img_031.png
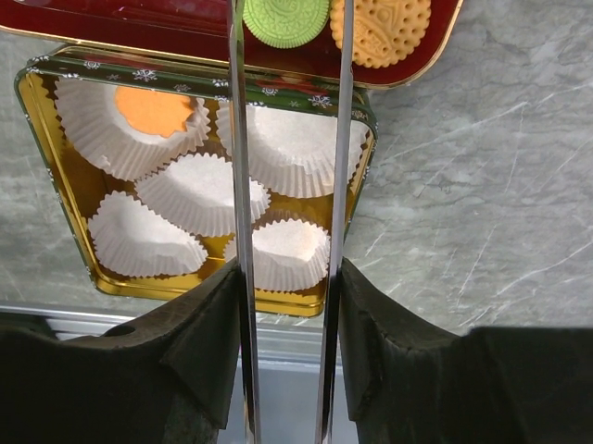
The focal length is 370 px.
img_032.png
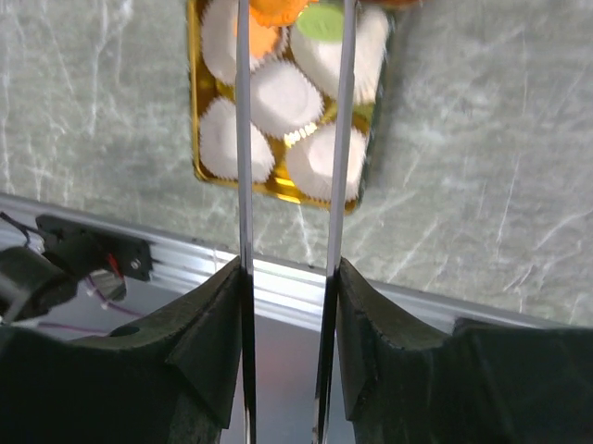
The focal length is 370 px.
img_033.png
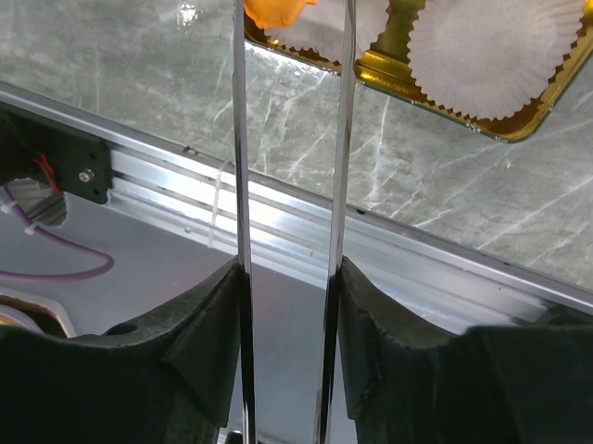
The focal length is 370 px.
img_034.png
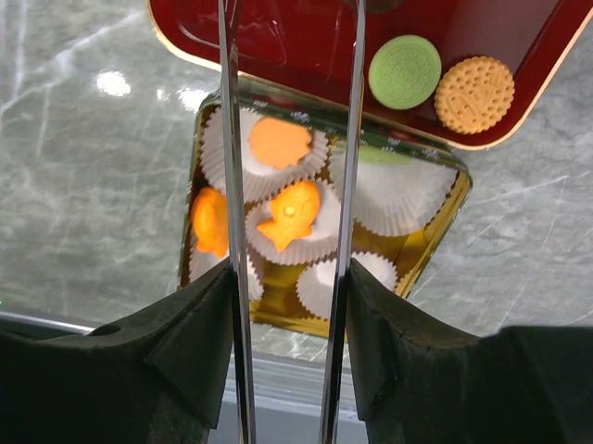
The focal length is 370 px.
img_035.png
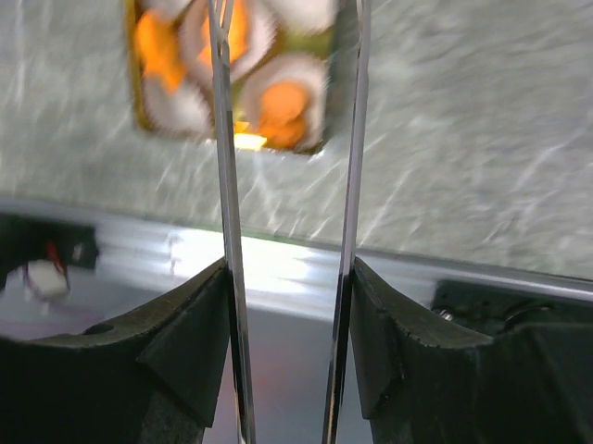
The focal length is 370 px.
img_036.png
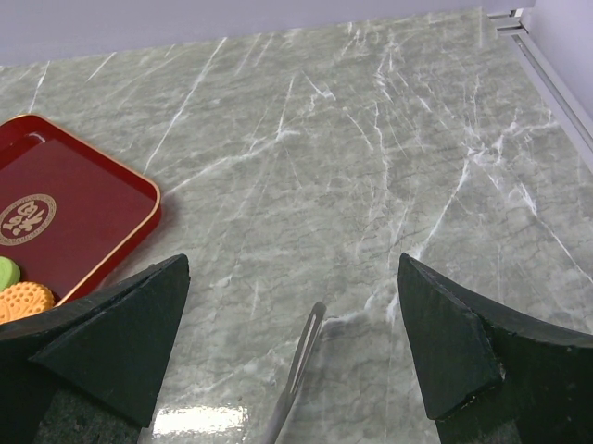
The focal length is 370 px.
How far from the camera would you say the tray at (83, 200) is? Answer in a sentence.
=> The tray at (83, 200) is at a depth of 32.9 cm.
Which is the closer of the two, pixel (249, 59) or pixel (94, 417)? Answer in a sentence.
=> Out of pixel (249, 59) and pixel (94, 417), closest to the camera is pixel (94, 417).
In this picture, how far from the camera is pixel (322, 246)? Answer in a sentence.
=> The depth of pixel (322, 246) is 27.9 cm.
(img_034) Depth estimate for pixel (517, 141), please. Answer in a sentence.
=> Looking through the camera, pixel (517, 141) is about 25.9 cm away.
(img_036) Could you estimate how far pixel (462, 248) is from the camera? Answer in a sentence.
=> The depth of pixel (462, 248) is 26.6 cm.
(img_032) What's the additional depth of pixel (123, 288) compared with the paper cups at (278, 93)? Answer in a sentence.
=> With the paper cups at (278, 93) set to zero depth, pixel (123, 288) sits at 22.3 cm.
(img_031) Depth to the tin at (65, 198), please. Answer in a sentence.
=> The z-distance from the camera to the tin at (65, 198) is 21.0 cm.
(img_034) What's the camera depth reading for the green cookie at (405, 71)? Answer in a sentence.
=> The camera is separated from the green cookie at (405, 71) by 22.6 cm.
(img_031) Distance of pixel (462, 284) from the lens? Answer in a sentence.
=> The distance from the camera to pixel (462, 284) comes out to 33.3 cm.
